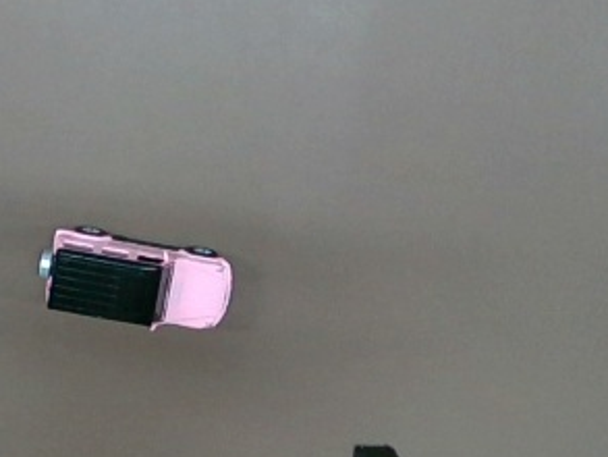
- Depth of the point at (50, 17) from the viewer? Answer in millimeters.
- Its depth is about 528 mm.
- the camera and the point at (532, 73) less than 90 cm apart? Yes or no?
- yes
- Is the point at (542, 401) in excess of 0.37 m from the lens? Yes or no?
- yes
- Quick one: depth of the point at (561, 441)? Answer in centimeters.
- About 65.1 cm from the camera.
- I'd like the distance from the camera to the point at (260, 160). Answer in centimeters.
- 57.2 cm, roughly.
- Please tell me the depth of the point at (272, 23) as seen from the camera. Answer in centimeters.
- Roughly 55.5 cm.
